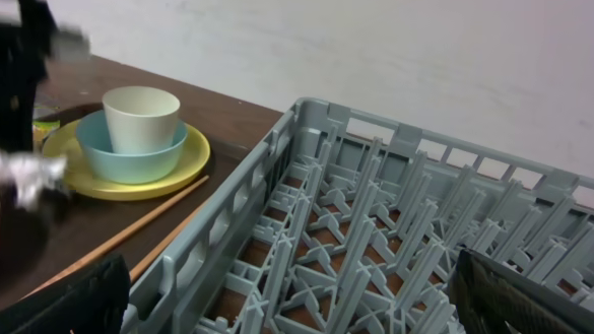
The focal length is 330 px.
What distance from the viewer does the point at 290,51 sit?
57.7 cm

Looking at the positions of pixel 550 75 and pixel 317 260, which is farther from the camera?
pixel 550 75

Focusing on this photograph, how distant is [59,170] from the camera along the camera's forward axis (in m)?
0.285

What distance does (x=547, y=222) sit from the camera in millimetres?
405

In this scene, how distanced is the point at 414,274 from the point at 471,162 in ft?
0.863

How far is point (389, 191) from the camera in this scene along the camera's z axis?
45.1cm

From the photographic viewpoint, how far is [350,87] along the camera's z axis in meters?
0.576

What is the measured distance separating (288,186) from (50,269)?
246 millimetres

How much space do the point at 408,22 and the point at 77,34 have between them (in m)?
0.444

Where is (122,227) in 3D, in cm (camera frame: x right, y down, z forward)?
(-16.7, 5.8, 30.9)

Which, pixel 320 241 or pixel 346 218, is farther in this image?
pixel 346 218

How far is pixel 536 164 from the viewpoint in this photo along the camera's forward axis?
401 millimetres

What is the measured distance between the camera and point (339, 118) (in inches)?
17.37

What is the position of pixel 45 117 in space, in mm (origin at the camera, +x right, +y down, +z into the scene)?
(-331, -65, 416)

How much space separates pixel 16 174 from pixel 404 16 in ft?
1.731

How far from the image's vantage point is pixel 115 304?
8.8 cm

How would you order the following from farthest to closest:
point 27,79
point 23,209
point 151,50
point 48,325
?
point 151,50 > point 23,209 > point 27,79 > point 48,325

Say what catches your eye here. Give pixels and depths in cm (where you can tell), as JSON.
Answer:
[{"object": "light blue bowl", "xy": [133, 169], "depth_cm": 33.9}, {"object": "small white cup", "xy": [141, 116]}]
